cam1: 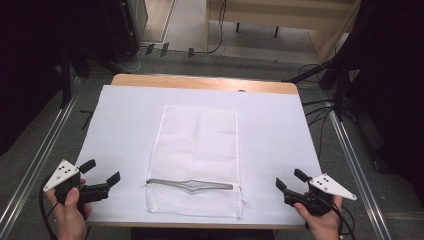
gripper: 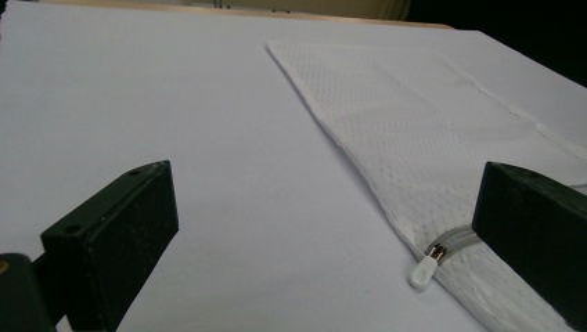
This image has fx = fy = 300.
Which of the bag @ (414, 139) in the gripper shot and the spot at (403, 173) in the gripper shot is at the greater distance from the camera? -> The bag @ (414, 139) in the gripper shot.
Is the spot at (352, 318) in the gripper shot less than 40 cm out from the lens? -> Yes.
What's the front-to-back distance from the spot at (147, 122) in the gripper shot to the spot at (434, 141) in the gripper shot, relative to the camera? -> 5.3 cm.
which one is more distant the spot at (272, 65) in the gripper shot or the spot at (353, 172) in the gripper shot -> The spot at (272, 65) in the gripper shot.
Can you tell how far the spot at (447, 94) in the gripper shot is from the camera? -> 37.9 cm.
